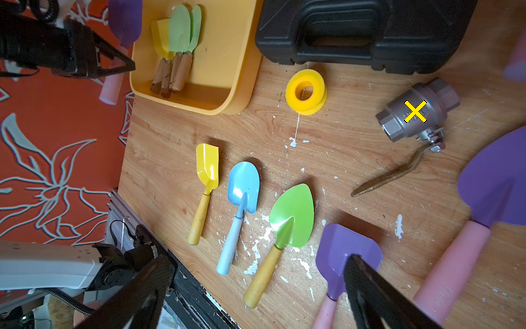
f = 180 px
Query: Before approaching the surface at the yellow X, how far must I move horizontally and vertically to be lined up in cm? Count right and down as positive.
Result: (16.4, -4.5)
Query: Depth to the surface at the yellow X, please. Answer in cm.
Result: 19.3
